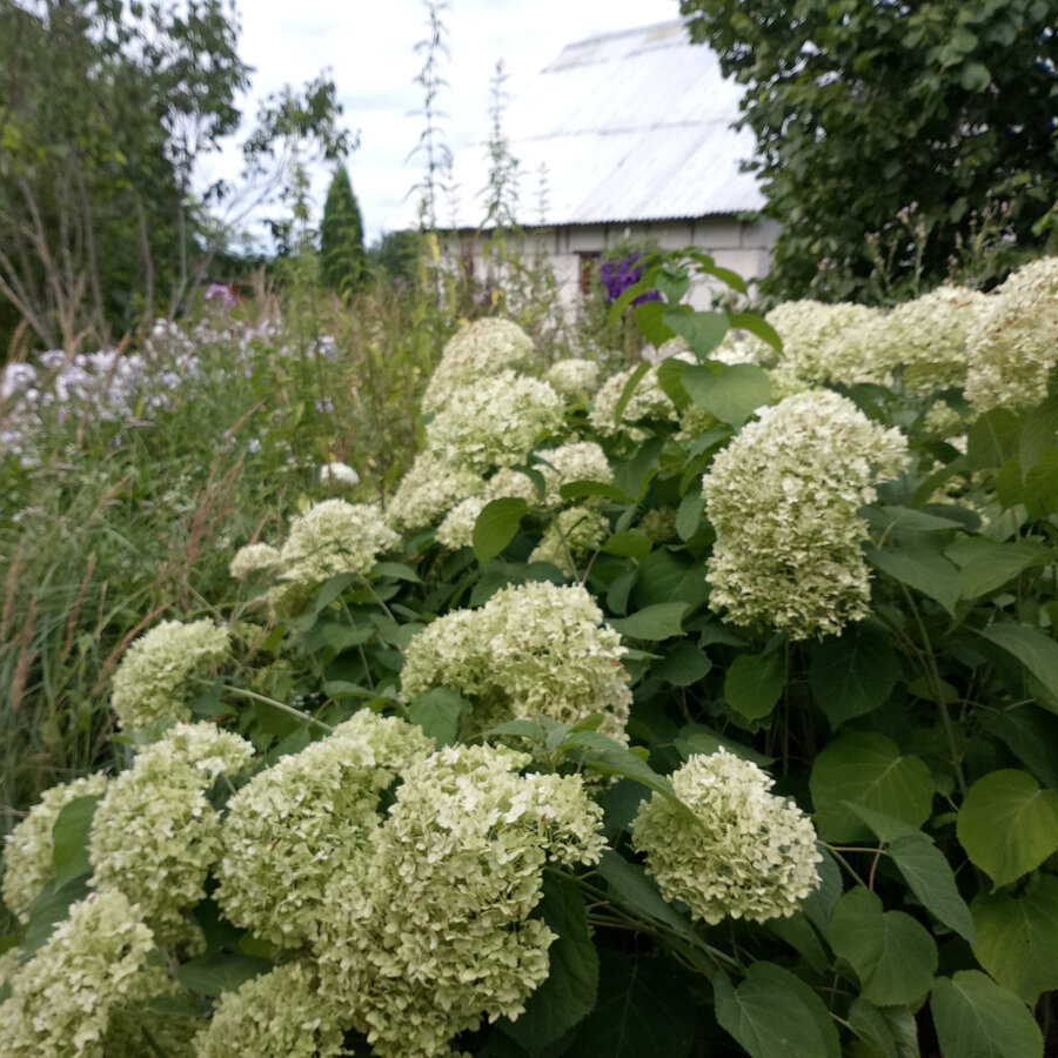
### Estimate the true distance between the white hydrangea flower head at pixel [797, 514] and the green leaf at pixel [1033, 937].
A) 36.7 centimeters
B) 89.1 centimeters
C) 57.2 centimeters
A) 36.7 centimeters

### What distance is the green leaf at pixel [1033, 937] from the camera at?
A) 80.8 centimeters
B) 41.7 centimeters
A) 80.8 centimeters

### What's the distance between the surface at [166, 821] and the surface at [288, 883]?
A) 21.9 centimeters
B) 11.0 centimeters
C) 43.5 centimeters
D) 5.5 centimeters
B) 11.0 centimeters

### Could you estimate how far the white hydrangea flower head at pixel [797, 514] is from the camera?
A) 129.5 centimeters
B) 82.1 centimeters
B) 82.1 centimeters

